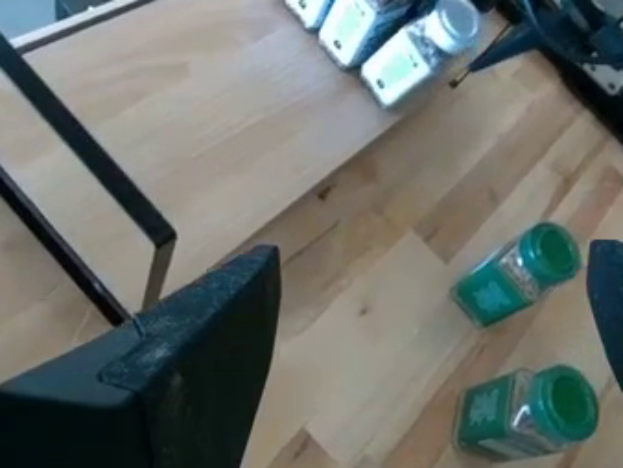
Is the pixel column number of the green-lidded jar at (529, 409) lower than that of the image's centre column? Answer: no
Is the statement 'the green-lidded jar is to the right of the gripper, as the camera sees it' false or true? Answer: true
